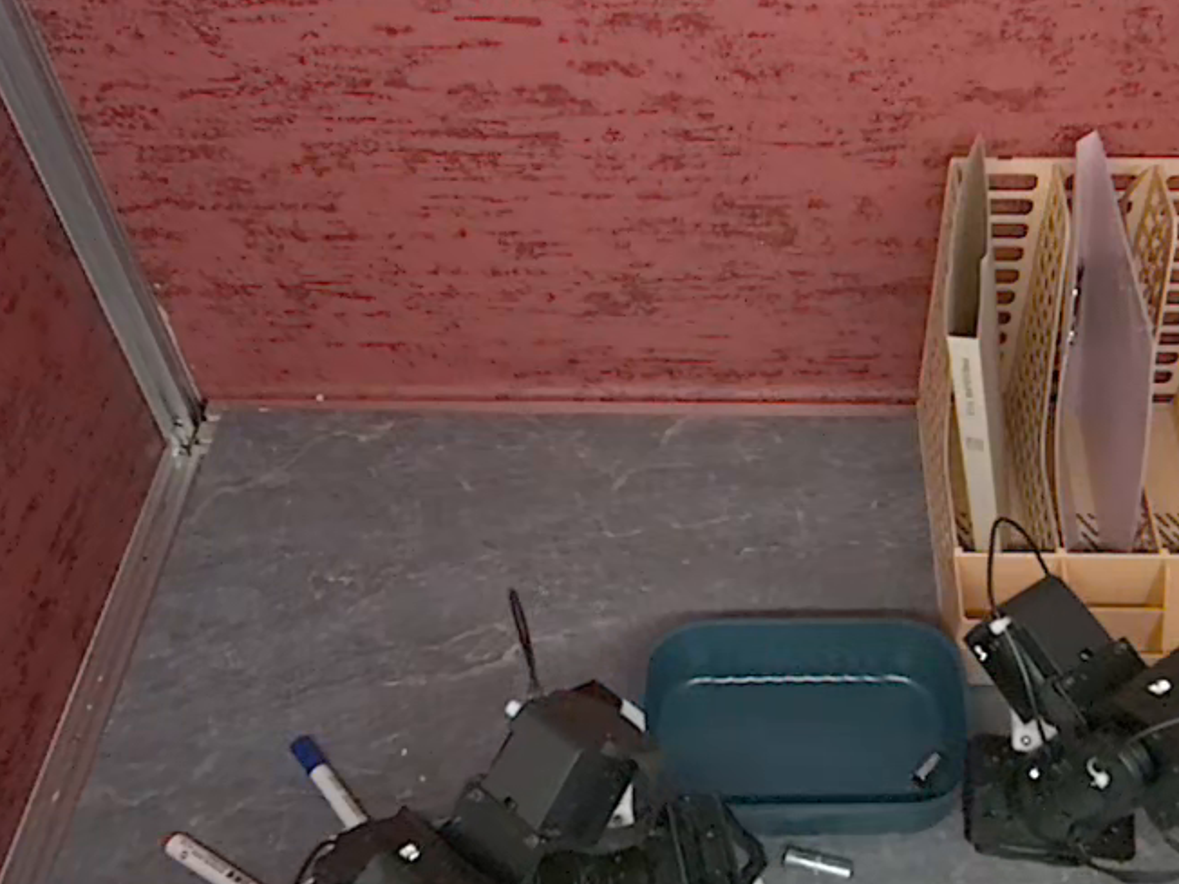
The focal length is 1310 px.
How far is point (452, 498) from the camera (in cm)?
117.4
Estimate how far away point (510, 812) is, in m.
0.62
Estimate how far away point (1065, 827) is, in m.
0.73
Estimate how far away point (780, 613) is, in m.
1.09
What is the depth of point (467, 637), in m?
1.07
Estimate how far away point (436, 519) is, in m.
1.15
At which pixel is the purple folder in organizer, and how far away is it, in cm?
(1100, 487), 117.1 cm
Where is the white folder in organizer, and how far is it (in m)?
(973, 382), 0.883 m
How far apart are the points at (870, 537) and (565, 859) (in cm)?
54.5
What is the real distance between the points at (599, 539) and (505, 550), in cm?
8.1
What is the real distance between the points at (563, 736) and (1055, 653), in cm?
25.4
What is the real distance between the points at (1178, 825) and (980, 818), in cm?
16.9
